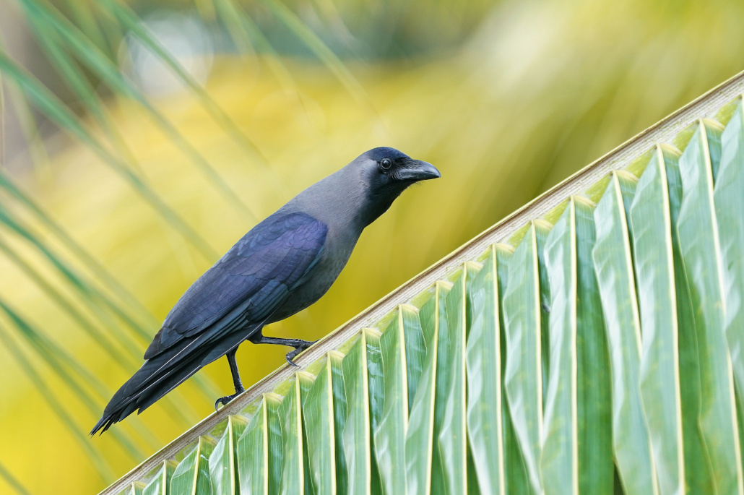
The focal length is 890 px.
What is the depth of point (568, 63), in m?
1.059
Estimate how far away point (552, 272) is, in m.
0.510
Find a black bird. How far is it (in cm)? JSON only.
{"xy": [269, 278], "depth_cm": 75.9}
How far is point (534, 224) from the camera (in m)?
0.531
